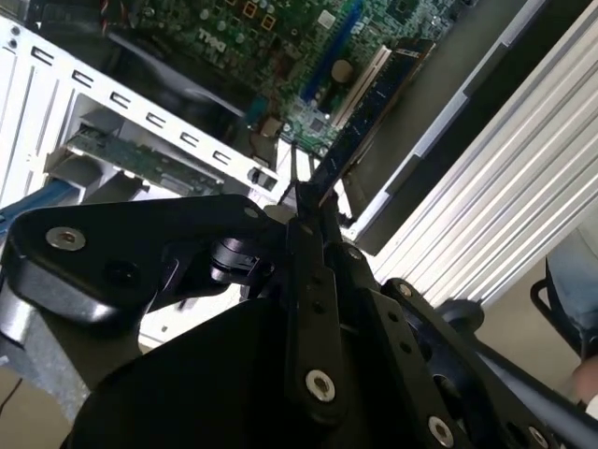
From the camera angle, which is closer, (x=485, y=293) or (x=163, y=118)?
(x=163, y=118)

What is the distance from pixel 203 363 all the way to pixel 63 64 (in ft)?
0.699

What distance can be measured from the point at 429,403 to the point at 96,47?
0.282 m

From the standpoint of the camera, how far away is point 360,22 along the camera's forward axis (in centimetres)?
33.5

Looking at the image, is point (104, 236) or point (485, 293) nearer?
point (104, 236)

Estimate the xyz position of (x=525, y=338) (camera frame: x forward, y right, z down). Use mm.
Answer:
(1618, 1006, 505)

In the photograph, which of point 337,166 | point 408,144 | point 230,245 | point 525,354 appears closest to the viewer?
point 230,245

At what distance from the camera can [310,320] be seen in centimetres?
7.7

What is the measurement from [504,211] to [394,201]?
0.271 metres

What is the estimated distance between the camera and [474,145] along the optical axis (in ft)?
1.323

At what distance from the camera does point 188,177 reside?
0.374 m

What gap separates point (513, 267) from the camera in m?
0.488

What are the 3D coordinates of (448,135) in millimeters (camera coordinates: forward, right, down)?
(229, 94, -55)

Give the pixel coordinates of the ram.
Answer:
(374, 104)

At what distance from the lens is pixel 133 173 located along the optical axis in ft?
1.081

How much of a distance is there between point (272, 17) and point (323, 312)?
322 mm

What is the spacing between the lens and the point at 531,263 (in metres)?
0.487

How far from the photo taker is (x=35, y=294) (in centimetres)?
6.5
